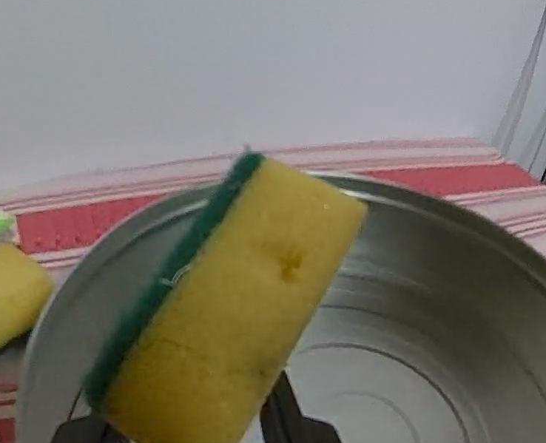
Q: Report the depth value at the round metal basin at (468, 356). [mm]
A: 212 mm
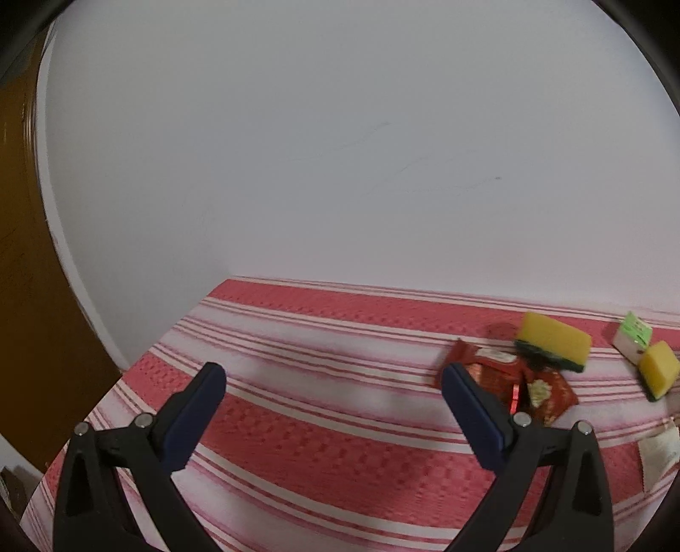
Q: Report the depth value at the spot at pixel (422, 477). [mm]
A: 124 mm
